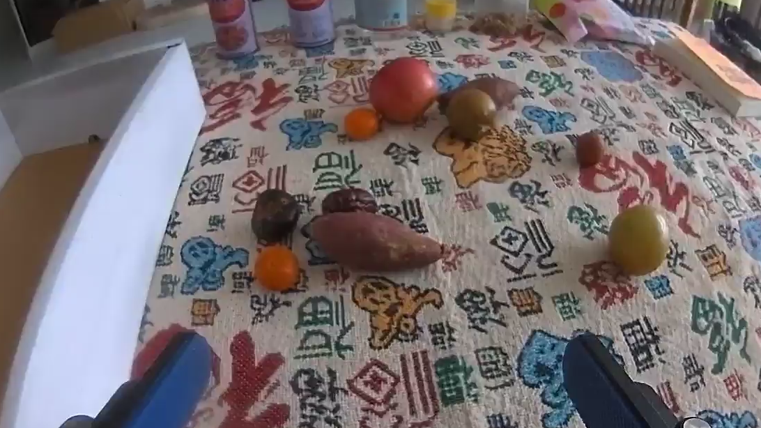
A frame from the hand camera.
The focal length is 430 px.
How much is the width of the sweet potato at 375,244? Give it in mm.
40 mm

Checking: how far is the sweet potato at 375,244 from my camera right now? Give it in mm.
290 mm

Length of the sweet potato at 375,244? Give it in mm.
92 mm

